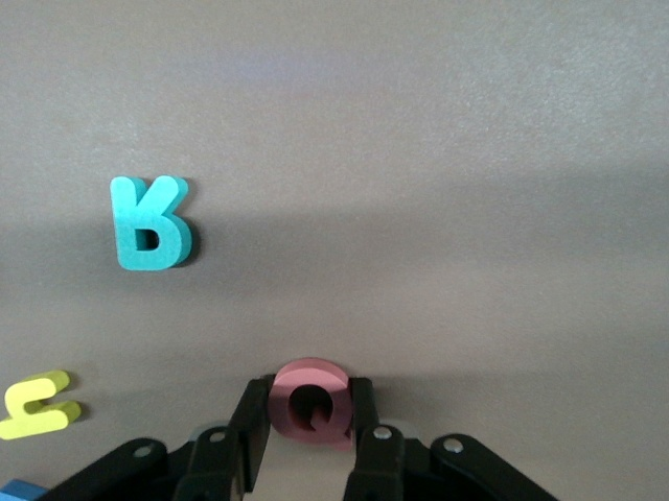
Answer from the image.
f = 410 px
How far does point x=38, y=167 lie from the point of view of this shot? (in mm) 150 millimetres
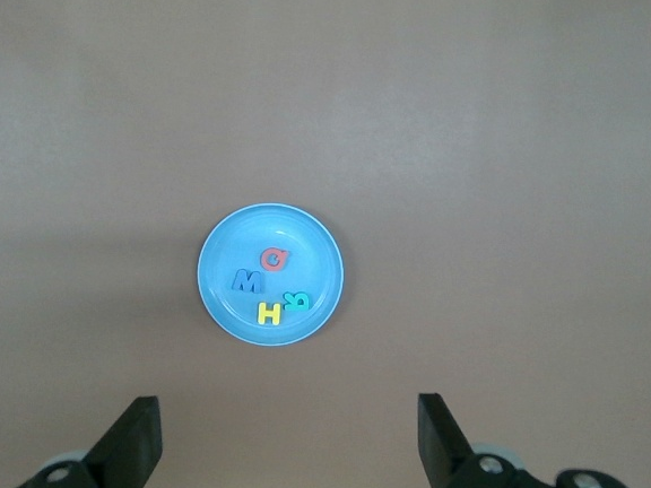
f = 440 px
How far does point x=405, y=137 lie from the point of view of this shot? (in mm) 594 millimetres
